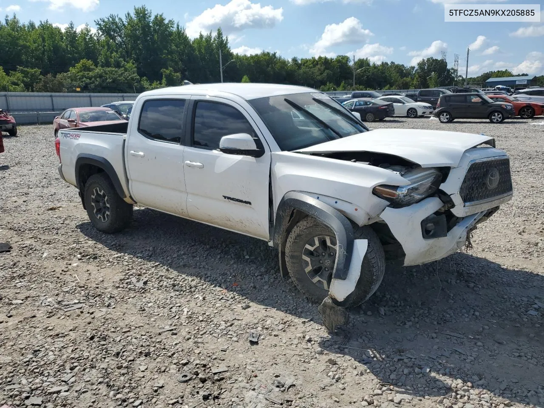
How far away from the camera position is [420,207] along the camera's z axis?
3.50 m

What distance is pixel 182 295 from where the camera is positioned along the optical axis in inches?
174

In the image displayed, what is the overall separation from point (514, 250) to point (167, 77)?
3147 inches

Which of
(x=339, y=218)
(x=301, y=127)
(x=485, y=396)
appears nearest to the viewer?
(x=485, y=396)

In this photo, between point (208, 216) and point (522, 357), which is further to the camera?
point (208, 216)

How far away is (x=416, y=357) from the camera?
3301mm

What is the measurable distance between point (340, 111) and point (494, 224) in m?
2.77

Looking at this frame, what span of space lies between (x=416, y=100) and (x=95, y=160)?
31380mm

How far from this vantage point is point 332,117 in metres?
5.00

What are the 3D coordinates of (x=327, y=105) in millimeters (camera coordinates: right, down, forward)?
(647, -1138, 5199)

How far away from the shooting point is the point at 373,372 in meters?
3.17

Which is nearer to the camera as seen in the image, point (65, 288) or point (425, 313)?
point (425, 313)

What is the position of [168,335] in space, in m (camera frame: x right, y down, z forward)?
(-0.86, 1.09, 3.71)

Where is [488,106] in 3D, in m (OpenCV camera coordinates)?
(10.71, -4.81, 22.28)

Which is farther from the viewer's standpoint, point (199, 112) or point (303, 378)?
point (199, 112)

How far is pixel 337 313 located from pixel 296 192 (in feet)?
3.51

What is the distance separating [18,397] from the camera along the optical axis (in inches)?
119

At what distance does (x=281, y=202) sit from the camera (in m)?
3.99

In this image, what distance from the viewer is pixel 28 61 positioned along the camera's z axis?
2963 inches

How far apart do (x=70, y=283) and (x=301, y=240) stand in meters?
2.58

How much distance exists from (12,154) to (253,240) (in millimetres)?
13078

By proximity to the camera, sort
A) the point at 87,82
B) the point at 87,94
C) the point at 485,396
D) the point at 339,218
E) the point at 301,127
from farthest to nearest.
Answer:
the point at 87,82 → the point at 87,94 → the point at 301,127 → the point at 339,218 → the point at 485,396

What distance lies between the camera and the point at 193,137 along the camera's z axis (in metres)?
4.85
